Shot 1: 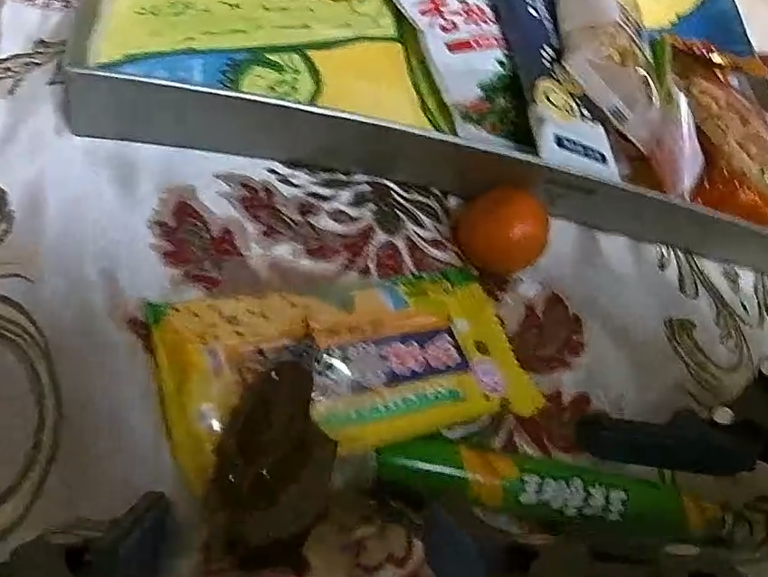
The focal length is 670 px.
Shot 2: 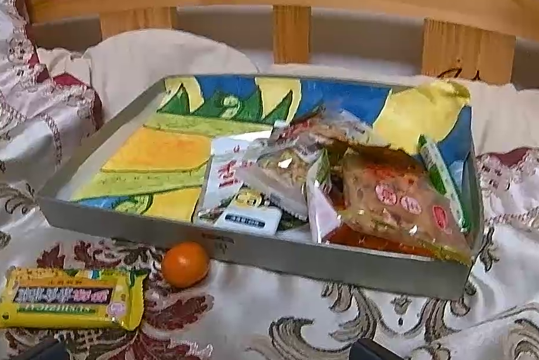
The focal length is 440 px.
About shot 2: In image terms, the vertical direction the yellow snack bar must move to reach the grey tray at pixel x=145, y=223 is up.
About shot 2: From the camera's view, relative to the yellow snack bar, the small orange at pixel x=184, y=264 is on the right.
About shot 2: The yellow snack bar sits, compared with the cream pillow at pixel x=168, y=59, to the left in the photo.
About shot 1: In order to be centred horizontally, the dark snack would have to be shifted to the right.
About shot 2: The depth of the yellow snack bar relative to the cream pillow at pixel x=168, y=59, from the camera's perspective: closer.
